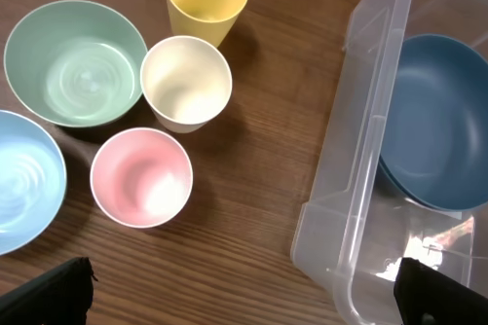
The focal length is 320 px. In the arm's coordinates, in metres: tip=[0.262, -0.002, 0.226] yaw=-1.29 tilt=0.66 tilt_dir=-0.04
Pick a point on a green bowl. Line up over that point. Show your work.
Green bowl: at (75, 47)
Spot straight below the gripper: (188, 229)
Error right in the image ≈ -0.123 m
Error up in the image ≈ 0.182 m
Image right, in the arm's axes = (cos(yaw), sin(yaw)) = (cos(-1.29), sin(-1.29)) = (0.277, -0.961)
Image up, in the arm's axes = (-sin(yaw), cos(yaw)) = (0.961, 0.277)
Move = error right × image right + error up × image up = -0.123 × (0.277, -0.961) + 0.182 × (0.961, 0.277) = (0.141, 0.169) m
Target = tip + move = (0.262, -0.002) + (0.141, 0.169) = (0.403, 0.167) m
Length of the move = √(0.141² + 0.169²) = 0.220 m
Lined up before moving (within 0.02 m)? 0.220 ≥ 0.02, so no
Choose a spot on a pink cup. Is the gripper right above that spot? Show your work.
Pink cup: at (142, 173)
Spot straight below the gripper: (188, 229)
Error right in the image ≈ -0.049 m
Error up in the image ≈ 0.055 m
Image right, in the arm's axes = (cos(yaw), sin(yaw)) = (cos(-1.29), sin(-1.29)) = (0.277, -0.961)
Image up, in the arm's axes = (-sin(yaw), cos(yaw)) = (0.961, 0.277)
Move = error right × image right + error up × image up = -0.049 × (0.277, -0.961) + 0.055 × (0.961, 0.277) = (0.039, 0.062) m
Target = tip + move = (0.262, -0.002) + (0.039, 0.062) = (0.301, 0.060) m
Length of the move = √(0.039² + 0.062²) = 0.073 m
Lined up (within 0.02 m)? 0.073 ≥ 0.02, so no
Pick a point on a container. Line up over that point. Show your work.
Container: at (360, 218)
Spot straight below the gripper: (188, 229)
Error right in the image ≈ 0.112 m
Error up in the image ≈ 0.014 m
Image right, in the arm's axes = (cos(yaw), sin(yaw)) = (cos(-1.29), sin(-1.29)) = (0.277, -0.961)
Image up, in the arm's axes = (-sin(yaw), cos(yaw)) = (0.961, 0.277)
Move = error right × image right + error up × image up = 0.112 × (0.277, -0.961) + 0.014 × (0.961, 0.277) = (0.044, -0.104) m
Target = tip + move = (0.262, -0.002) + (0.044, -0.104) = (0.306, -0.106) m
Length of the move = √(0.044² + (-0.104)²) = 0.113 m
Lined up before moving (within 0.02 m)? 0.113 ≥ 0.02, so no
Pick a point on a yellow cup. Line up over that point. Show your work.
Yellow cup: at (205, 6)
Spot straight below the gripper: (188, 229)
Error right in the image ≈ 0.006 m
Error up in the image ≈ 0.246 m
Image right, in the arm's axes = (cos(yaw), sin(yaw)) = (cos(-1.29), sin(-1.29)) = (0.277, -0.961)
Image up, in the arm's axes = (-sin(yaw), cos(yaw)) = (0.961, 0.277)
Move = error right × image right + error up × image up = 0.006 × (0.277, -0.961) + 0.246 × (0.961, 0.277) = (0.238, 0.062) m
Target = tip + move = (0.262, -0.002) + (0.238, 0.062) = (0.500, 0.060) m
Length of the move = √(0.238² + 0.062²) = 0.246 m
Lined up before moving (within 0.02 m)? 0.246 ≥ 0.02, so no
